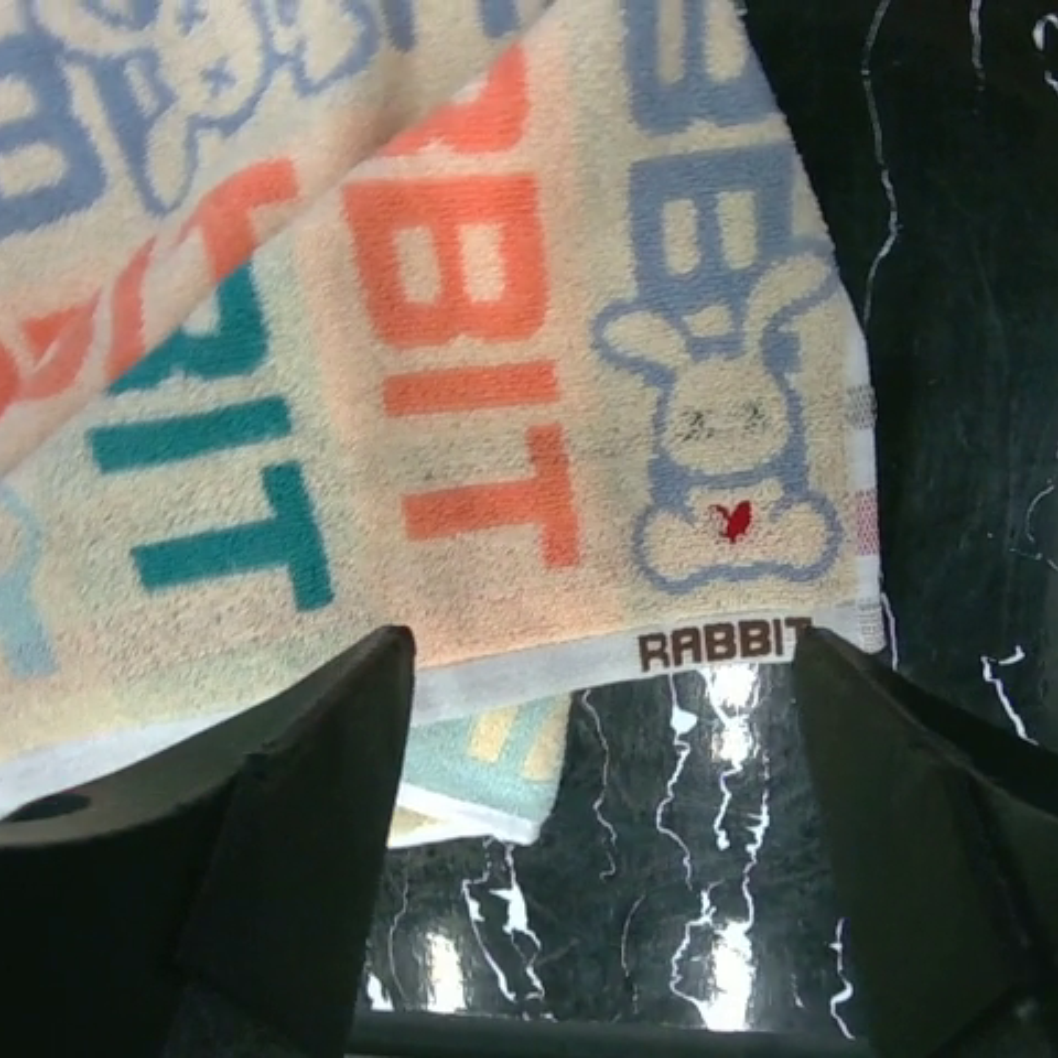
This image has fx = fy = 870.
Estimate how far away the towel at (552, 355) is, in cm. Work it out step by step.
Physical size ≈ 18.2 cm
Opposite edges: (23, 456), (846, 300)
Apparent size = √((846 − 23)² + (456 − 300)²) = 838 px
Distance from the camera = focal length × physical size ÷ apparent size = 870 × 18.2 ÷ 838 = 18.9 cm
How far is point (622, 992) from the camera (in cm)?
25.8
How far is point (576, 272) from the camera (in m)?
0.188
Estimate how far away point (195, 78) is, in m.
0.202
